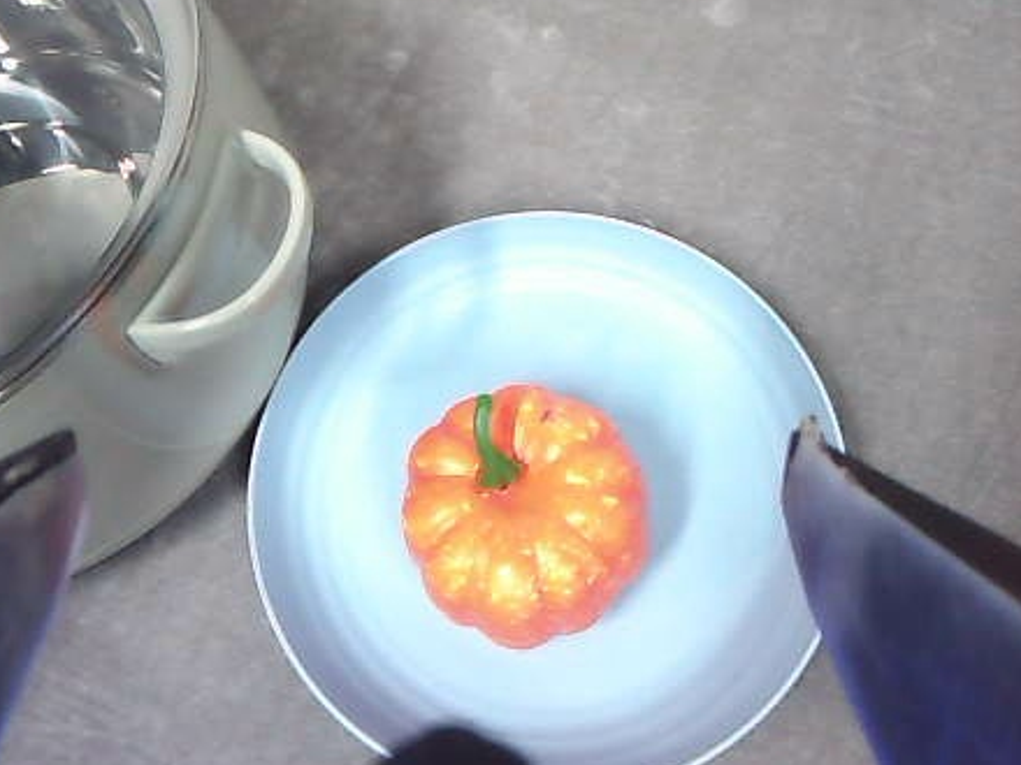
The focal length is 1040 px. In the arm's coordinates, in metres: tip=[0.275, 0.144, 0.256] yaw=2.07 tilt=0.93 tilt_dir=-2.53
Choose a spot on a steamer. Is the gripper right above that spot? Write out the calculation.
Steamer: at (198, 332)
Going straight down, the gripper lands at: (528, 729)
Offset right in the picture ≈ -0.082 m
Offset up in the picture ≈ 0.085 m
Picture right, in the arm's axes = (cos(yaw), sin(yaw)) = (cos(2.07), sin(2.07)) = (-0.479, 0.878)
Picture up, in the arm's axes = (-sin(yaw), cos(yaw)) = (-0.878, -0.479)
Move = offset right × picture right + offset up × picture up = -0.082 × (-0.479, 0.878) + 0.085 × (-0.878, -0.479) = (-0.035, -0.113) m
New position = tip + move = (0.275, 0.144) + (-0.035, -0.113) = (0.240, 0.031) m
Length of the move = √((-0.035)² + (-0.113)²) = 0.118 m
Lined up (within 0.02 m)? 0.118 ≥ 0.02, so no
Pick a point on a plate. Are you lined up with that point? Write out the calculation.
Plate: at (650, 307)
Going straight down, the gripper lands at: (528, 729)
Offset right in the picture ≈ 0.051 m
Offset up in the picture ≈ 0.142 m
Picture right, in the arm's axes = (cos(yaw), sin(yaw)) = (cos(2.07), sin(2.07)) = (-0.479, 0.878)
Picture up, in the arm's axes = (-sin(yaw), cos(yaw)) = (-0.878, -0.479)
Move = offset right × picture right + offset up × picture up = 0.051 × (-0.479, 0.878) + 0.142 × (-0.878, -0.479) = (-0.149, -0.023) m
New position = tip + move = (0.275, 0.144) + (-0.149, -0.023) = (0.126, 0.121) m
Length of the move = √((-0.149)² + (-0.023)²) = 0.151 m
Lined up (within 0.02 m)? 0.151 ≥ 0.02, so no
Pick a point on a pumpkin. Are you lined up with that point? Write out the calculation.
Pumpkin: at (523, 511)
Going straight down, the gripper lands at: (528, 729)
Offset right in the picture ≈ 0.002 m
Offset up in the picture ≈ 0.052 m
Picture right, in the arm's axes = (cos(yaw), sin(yaw)) = (cos(2.07), sin(2.07)) = (-0.479, 0.878)
Picture up, in the arm's axes = (-sin(yaw), cos(yaw)) = (-0.878, -0.479)
Move = offset right × picture right + offset up × picture up = 0.002 × (-0.479, 0.878) + 0.052 × (-0.878, -0.479) = (-0.047, -0.023) m
New position = tip + move = (0.275, 0.144) + (-0.047, -0.023) = (0.228, 0.121) m
Length of the move = √((-0.047)² + (-0.023)²) = 0.052 m
Lined up (within 0.02 m)? 0.052 ≥ 0.02, so no
